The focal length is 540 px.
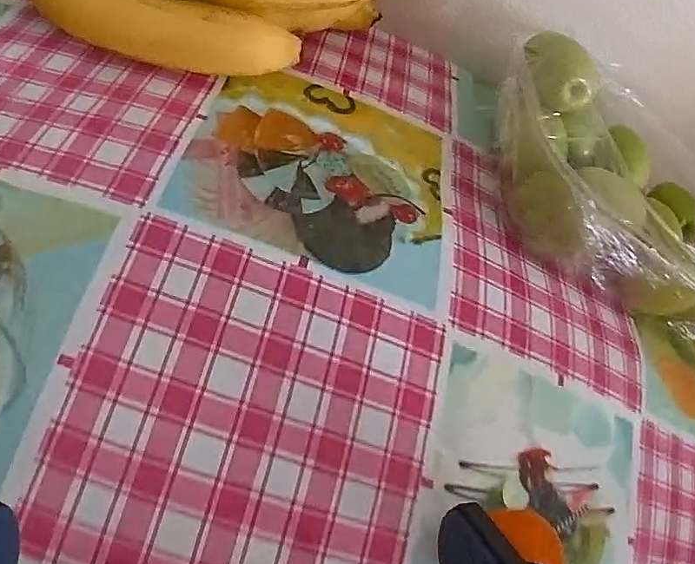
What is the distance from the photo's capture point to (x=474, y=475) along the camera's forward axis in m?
0.185

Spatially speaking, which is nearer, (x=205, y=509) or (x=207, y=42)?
(x=205, y=509)

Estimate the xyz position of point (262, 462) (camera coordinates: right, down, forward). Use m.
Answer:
(-0.025, 0.056, 0.157)

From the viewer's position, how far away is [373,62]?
29.5cm

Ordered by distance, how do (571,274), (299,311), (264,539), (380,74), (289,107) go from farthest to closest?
(380,74)
(571,274)
(289,107)
(299,311)
(264,539)

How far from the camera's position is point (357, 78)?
0.917 feet

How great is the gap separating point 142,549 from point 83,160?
0.144 m

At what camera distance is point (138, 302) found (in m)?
0.166

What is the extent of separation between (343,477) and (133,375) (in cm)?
7.5

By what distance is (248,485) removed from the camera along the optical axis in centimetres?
15.2

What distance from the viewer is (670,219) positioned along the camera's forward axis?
27.6 centimetres

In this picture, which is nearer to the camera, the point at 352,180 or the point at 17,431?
the point at 17,431

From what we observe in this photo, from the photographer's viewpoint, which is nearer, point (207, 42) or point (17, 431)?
point (17, 431)

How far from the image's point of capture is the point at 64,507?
0.126 meters

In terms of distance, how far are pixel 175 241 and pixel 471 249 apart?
0.130 meters

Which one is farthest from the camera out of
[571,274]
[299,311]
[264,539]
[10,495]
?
[571,274]

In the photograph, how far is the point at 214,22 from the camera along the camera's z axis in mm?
216

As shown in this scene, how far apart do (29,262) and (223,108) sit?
113 mm

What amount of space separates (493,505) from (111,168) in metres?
0.193

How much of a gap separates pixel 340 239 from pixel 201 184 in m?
0.058

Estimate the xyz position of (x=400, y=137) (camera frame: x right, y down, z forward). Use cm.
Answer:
(2.9, -7.3, 26.5)

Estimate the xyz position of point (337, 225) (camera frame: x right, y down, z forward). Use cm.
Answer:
(-0.4, -2.3, 21.4)

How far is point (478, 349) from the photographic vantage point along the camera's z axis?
0.211 metres
